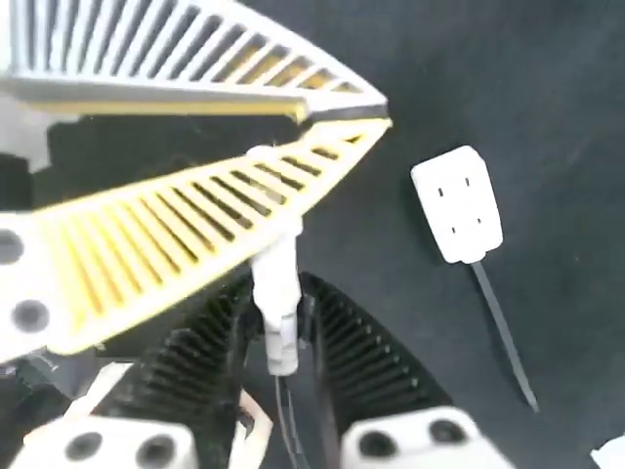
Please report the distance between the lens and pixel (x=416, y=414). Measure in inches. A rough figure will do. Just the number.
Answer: 3
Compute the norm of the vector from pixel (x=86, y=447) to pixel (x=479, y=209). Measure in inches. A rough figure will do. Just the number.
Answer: 7
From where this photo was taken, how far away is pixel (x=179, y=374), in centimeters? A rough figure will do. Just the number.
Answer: 9
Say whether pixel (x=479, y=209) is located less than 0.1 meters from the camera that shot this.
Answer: no
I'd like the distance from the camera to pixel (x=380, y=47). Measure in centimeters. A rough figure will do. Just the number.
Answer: 19
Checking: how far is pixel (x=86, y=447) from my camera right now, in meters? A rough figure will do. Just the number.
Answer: 0.07
